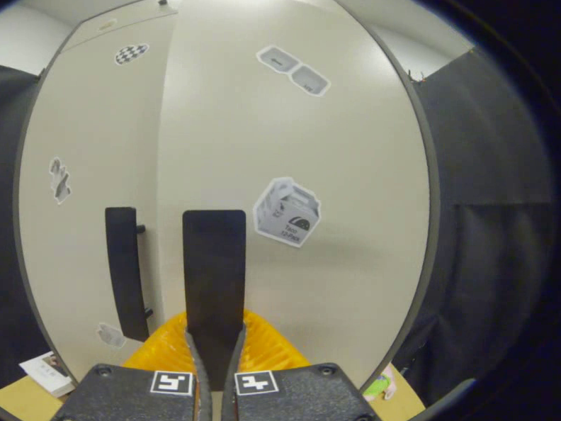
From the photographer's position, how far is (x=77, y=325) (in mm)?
170

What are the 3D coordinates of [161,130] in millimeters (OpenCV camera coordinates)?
(-108, -90, 182)

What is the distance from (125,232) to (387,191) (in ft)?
0.783

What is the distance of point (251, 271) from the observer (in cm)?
19.1

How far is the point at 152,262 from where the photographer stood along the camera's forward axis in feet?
0.604

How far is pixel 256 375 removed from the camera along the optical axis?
0.064 m

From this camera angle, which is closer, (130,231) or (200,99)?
(130,231)

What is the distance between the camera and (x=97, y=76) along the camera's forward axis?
170 mm

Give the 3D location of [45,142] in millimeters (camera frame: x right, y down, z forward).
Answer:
(-284, -111, 157)

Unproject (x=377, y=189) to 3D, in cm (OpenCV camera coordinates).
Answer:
(9.4, -2.3, 20.2)

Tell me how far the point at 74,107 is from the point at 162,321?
31.9 cm

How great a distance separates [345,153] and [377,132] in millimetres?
49

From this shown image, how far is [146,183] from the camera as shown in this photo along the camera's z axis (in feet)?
0.596

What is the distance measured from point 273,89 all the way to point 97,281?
293 millimetres

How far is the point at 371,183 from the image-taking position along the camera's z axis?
0.200 m

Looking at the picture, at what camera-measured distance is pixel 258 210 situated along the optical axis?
18.9 centimetres

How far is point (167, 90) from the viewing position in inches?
7.18

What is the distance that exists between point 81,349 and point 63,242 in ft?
0.656

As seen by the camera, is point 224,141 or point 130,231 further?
point 224,141

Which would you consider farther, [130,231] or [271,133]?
[271,133]

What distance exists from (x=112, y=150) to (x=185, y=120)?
8.5 centimetres
